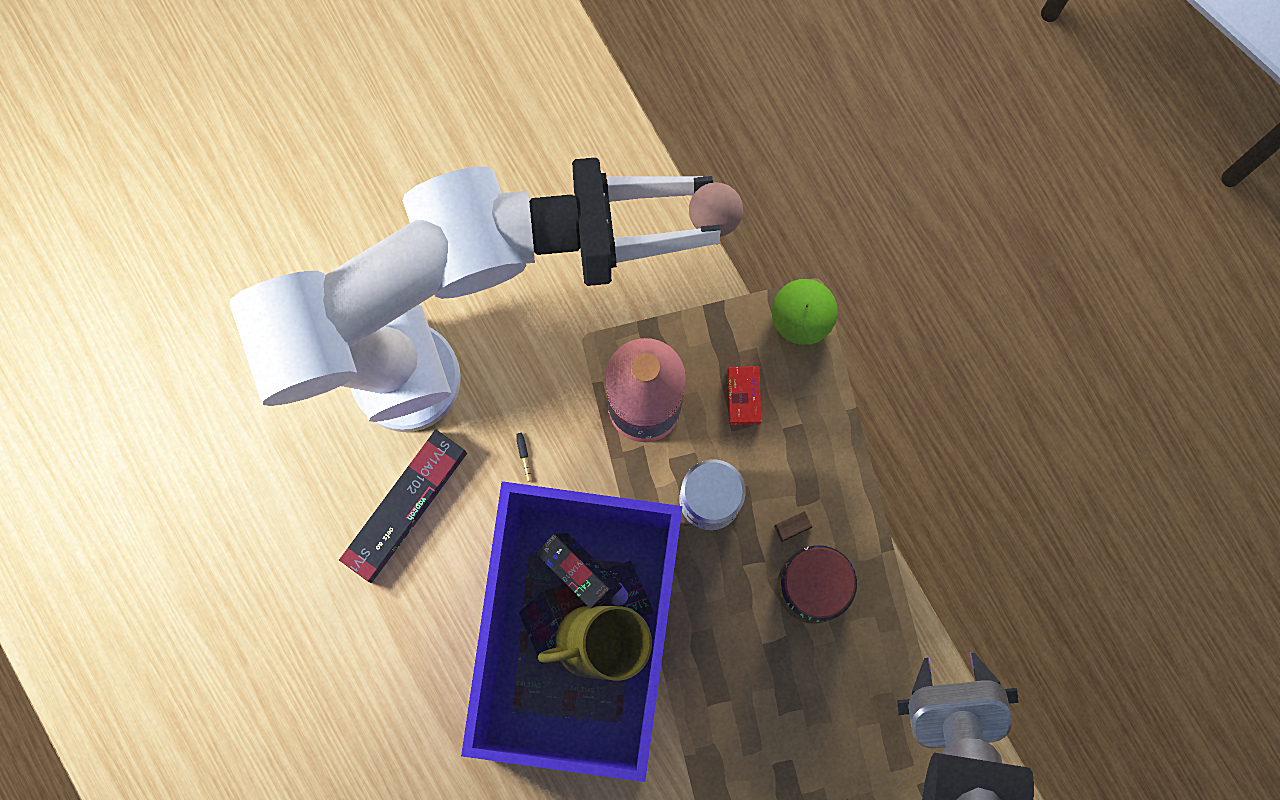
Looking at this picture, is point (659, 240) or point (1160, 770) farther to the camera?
point (1160, 770)

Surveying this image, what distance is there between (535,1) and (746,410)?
1.882ft

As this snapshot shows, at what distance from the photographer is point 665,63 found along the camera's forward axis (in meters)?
3.340

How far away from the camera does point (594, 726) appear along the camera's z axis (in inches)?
99.27

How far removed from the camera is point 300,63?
263.4cm

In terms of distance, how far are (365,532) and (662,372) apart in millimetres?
450

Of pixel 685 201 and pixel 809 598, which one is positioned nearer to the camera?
pixel 809 598

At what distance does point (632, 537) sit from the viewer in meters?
2.552

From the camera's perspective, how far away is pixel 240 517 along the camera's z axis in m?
2.558

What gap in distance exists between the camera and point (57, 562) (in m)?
2.550

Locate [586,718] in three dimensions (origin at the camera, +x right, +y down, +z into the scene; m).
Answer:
(-0.063, 0.374, 2.513)

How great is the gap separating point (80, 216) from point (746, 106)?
1138 millimetres

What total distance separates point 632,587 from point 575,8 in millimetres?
727

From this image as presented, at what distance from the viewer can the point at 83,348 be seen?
101.77 inches

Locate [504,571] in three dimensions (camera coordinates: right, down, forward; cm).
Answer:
(-15.4, 19.5, 243.2)

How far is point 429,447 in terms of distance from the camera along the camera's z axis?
2531mm

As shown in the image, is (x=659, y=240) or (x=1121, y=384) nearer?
(x=659, y=240)
